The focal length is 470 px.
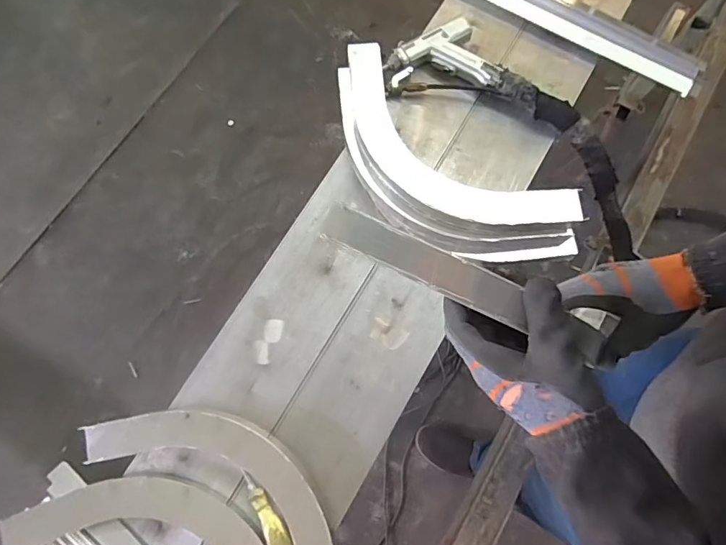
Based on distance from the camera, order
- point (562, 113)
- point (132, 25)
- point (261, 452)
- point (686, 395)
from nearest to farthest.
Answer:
1. point (686, 395)
2. point (261, 452)
3. point (562, 113)
4. point (132, 25)

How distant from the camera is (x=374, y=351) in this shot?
724 mm

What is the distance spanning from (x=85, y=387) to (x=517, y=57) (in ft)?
4.36

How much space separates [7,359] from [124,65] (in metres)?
0.97

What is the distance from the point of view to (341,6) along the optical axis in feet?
5.42

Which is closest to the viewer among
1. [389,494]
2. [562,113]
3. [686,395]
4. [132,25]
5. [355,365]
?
[686,395]

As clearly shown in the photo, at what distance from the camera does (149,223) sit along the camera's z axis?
1.42 metres

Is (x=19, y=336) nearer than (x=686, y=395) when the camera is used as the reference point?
No

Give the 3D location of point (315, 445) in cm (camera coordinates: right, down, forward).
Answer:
(-7.0, 25.3, 68.2)

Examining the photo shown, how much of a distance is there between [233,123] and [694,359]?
1383 millimetres

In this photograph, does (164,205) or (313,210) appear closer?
(313,210)

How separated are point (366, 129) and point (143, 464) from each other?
0.59 metres

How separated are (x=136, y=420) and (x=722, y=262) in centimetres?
71.1

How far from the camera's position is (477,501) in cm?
78.3

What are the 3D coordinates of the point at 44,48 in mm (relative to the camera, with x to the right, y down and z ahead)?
(-1082, -761, 1588)

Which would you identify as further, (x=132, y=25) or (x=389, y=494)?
(x=132, y=25)

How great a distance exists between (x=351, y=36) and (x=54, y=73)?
1.03 metres

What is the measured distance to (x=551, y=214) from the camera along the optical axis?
68.3cm

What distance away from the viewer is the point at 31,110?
157.7cm

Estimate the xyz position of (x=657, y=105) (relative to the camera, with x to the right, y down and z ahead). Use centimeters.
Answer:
(79.2, -45.0, 129.0)

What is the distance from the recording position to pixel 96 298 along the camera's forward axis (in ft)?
4.40

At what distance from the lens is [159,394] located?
1.31 meters

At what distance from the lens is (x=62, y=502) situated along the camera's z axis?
2.010 ft
